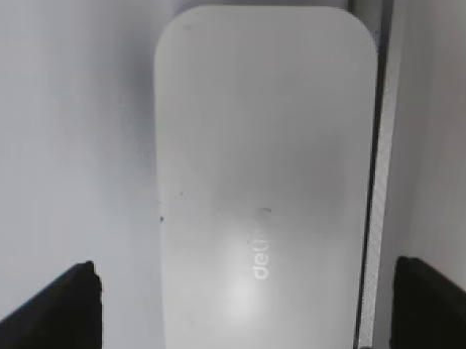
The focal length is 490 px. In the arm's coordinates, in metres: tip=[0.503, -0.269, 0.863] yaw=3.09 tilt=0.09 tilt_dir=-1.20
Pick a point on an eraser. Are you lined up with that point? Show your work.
Eraser: at (261, 208)
Where the gripper would land: (246, 226)
Offset right in the picture ~ 0.005 m
Offset up in the picture ~ 0.006 m
Picture right, in the arm's axes = (cos(yaw), sin(yaw)) = (cos(3.09), sin(3.09)) = (-0.999, 0.052)
Picture up, in the arm's axes = (-sin(yaw), cos(yaw)) = (-0.052, -0.999)
Move = offset right * picture right + offset up * picture up = 0.005 * (-0.999, 0.052) + 0.006 * (-0.052, -0.999) = (-0.005, -0.006) m
Target = tip + move = (0.503, -0.269) + (-0.005, -0.006) = (0.498, -0.275) m
Length of the move = sqrt((-0.005)**2 + (-0.006)**2) = 0.008 m
Lined up (within 0.02 m)? 0.008 < 0.02, so yes
